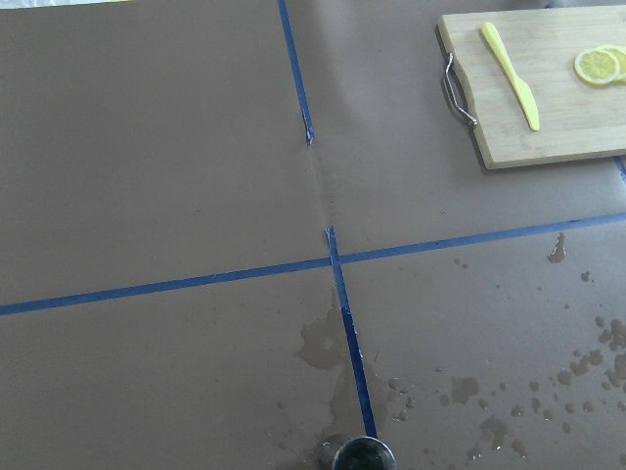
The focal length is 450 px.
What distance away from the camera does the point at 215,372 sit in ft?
1.49

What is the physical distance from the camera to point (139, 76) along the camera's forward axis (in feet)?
1.86

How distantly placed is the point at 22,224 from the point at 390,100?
1.500 feet

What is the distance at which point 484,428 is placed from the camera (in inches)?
18.15

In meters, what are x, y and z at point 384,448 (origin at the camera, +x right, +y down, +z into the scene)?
(0.055, 0.163, 0.350)

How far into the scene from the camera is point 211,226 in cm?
50.8

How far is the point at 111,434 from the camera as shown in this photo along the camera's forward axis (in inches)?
16.77

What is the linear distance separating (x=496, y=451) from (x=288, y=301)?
0.26m

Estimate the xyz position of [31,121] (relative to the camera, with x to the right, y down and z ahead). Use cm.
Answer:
(-33.0, -13.5, 53.0)

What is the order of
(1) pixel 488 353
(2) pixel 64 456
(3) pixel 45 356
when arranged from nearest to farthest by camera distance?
1. (2) pixel 64 456
2. (3) pixel 45 356
3. (1) pixel 488 353

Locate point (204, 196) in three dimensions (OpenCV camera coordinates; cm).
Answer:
(-12.4, -4.7, 52.0)

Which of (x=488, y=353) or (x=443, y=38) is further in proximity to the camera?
(x=443, y=38)

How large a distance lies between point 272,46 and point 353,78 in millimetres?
117

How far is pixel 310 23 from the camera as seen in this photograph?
2.048 ft

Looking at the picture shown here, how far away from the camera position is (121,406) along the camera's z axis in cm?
43.5

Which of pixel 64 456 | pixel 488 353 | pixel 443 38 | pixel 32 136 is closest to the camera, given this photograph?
pixel 64 456

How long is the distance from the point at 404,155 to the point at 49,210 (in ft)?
1.36

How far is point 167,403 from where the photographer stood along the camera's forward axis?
44.0cm

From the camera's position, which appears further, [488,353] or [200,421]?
[488,353]

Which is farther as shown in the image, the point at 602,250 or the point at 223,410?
the point at 602,250

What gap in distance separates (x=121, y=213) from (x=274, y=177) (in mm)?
175

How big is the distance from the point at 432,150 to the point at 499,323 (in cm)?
22.4

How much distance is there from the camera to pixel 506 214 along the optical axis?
55.1 centimetres
